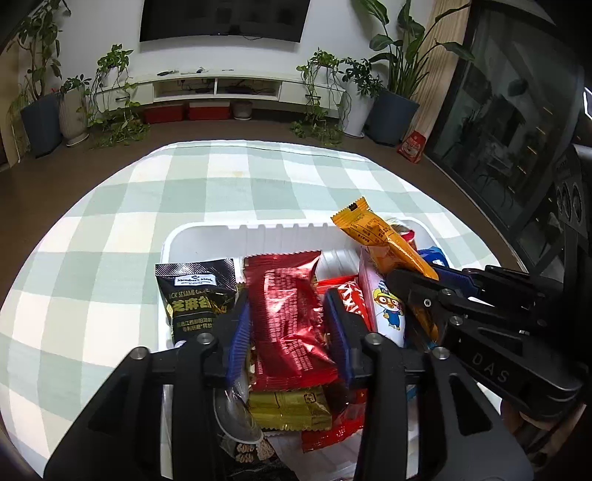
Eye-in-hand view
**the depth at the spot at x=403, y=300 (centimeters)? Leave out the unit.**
13.2

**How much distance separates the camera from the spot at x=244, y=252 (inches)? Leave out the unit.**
7.6

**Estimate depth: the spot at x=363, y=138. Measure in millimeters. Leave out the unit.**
1935

